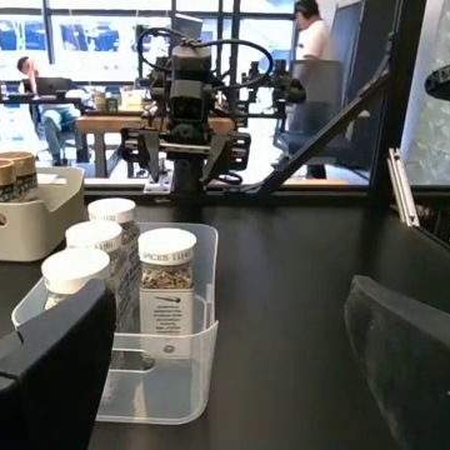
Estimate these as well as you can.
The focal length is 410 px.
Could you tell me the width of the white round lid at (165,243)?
About 4.1 cm

